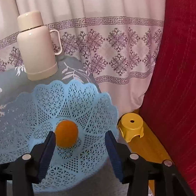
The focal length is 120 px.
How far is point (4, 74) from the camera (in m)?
0.507
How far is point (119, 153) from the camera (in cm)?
8.1
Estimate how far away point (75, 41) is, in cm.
61.2
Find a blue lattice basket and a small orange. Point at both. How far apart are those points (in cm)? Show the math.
Blue lattice basket: at (35, 110), depth ≈ 24.7 cm
Small orange: at (66, 133), depth ≈ 17.1 cm
Gap in the image plane ≈ 8.3 cm
Depth gap = 24.7 - 17.1 = 7.6 cm
Total distance = sqrt(gap in the image plane^2 + depth gap^2) = sqrt(8.3^2 + 7.6^2) = 11.3 cm
